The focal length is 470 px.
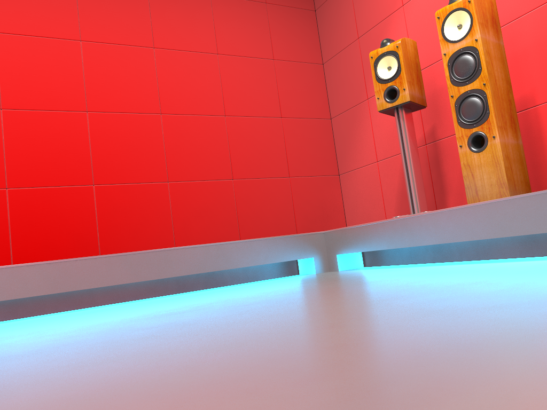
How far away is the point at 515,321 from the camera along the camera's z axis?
723mm

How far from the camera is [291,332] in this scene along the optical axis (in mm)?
883

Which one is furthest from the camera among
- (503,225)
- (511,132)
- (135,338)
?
(511,132)

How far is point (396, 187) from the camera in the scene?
11.4ft

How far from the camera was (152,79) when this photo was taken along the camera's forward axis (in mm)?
3417

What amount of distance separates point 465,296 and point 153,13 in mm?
3203

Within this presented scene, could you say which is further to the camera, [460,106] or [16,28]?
[16,28]

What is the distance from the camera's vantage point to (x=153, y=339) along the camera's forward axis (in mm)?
1030

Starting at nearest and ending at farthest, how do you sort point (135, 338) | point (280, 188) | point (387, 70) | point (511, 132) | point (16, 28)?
point (135, 338), point (511, 132), point (387, 70), point (16, 28), point (280, 188)

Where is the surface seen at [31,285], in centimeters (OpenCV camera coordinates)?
(-110, 37, 215)

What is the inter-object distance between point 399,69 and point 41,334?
7.21 ft

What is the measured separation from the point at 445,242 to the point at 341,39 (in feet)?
7.86

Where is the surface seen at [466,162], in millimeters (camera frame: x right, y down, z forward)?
(923, -206, 2265)

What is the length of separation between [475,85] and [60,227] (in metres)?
2.51

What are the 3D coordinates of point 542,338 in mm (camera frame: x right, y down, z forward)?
(340, 169, 598)

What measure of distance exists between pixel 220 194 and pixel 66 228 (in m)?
1.08

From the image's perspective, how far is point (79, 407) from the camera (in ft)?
1.83

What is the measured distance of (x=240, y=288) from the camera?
7.91 feet

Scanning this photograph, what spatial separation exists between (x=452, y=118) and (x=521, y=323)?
2530 mm

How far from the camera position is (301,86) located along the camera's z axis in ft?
13.2

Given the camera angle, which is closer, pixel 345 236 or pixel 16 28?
pixel 345 236

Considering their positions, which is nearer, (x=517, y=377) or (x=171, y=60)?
(x=517, y=377)

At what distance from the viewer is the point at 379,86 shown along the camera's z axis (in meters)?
2.75
